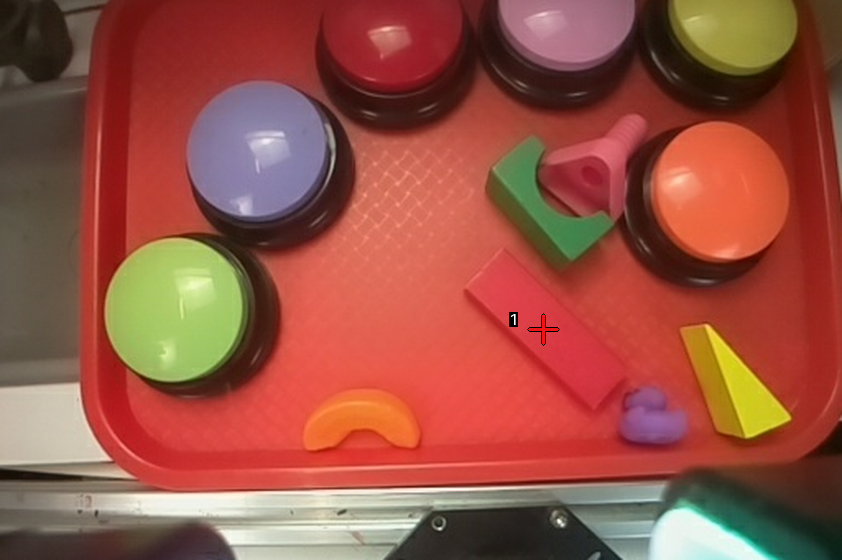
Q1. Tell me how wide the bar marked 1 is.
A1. approx. 3.1 centimeters

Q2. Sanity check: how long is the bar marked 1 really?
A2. approx. 9.4 centimeters

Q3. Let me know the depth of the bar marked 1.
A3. approx. 28.1 centimeters

